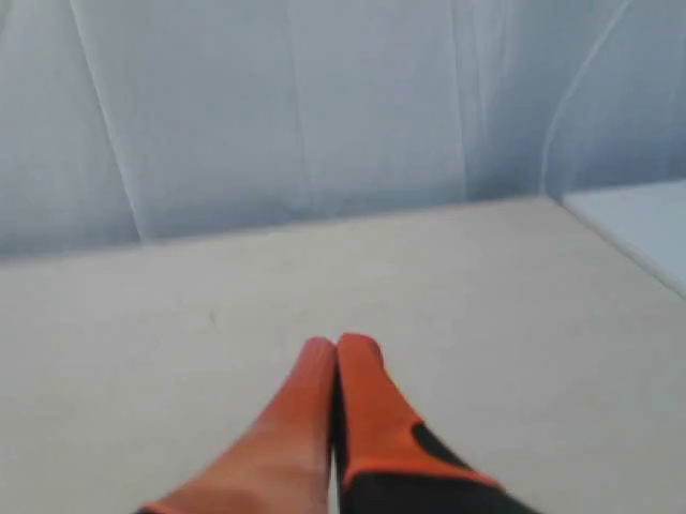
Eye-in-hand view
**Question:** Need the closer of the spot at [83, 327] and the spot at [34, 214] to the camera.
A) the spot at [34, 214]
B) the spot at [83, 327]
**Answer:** B

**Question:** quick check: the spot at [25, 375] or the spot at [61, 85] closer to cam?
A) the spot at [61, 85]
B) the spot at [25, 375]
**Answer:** B

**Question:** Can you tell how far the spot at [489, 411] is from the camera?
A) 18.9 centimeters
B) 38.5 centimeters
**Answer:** B

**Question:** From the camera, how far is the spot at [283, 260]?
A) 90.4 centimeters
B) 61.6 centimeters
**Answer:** B

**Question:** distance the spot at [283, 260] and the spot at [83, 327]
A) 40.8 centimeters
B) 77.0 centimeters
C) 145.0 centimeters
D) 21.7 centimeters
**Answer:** D

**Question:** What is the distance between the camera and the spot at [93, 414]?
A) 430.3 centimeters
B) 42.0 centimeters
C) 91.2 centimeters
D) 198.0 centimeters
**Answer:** B

